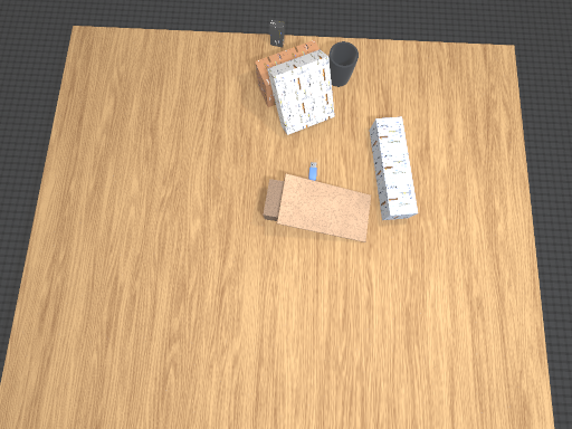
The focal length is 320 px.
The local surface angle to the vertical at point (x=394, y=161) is 90 degrees.
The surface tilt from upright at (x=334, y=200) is 74 degrees.
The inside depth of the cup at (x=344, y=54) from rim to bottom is 6.7 cm.
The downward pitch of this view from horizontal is 79 degrees.
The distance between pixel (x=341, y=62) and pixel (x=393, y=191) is 31.9 cm.
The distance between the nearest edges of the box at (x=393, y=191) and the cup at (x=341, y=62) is 11.5 cm.
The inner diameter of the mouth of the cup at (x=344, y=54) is 5.2 cm.
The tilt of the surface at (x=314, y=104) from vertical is 32 degrees.
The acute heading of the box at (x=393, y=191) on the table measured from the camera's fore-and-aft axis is 6 degrees.
